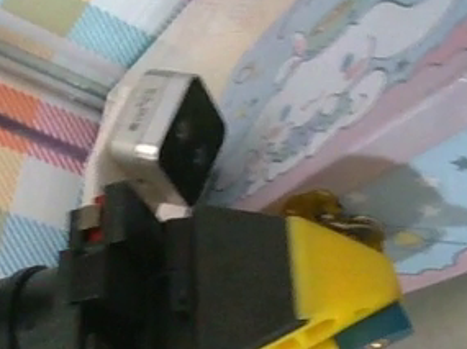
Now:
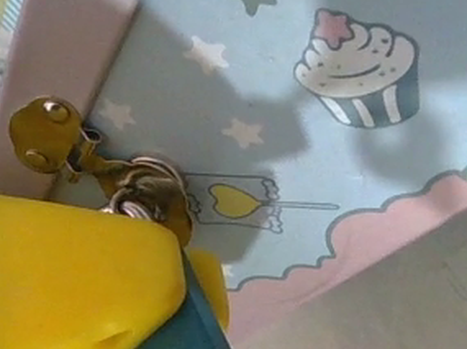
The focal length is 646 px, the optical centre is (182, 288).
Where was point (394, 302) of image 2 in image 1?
[428, 305]
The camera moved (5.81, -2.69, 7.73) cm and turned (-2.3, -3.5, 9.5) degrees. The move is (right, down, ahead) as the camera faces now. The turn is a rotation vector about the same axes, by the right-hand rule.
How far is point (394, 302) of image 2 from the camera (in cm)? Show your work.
Match in image 1: (428, 305)
Lens distortion: small
Corrected for the turn = (428, 305) rotated by (2.3, 3.5, -9.5) degrees = (472, 234)
Disparity in x = 472 - 394 = 78 px
Pixels from centre = 472 - 182 = 290 px
Depth = (focal length * move right - pixels from centre * move ahead) / disparity = (646 * 5.81 - 290 * 7.73) / 78 = (3753.26 - 2241.7) / 78 = 1511.56 / 78 = 19.4 cm
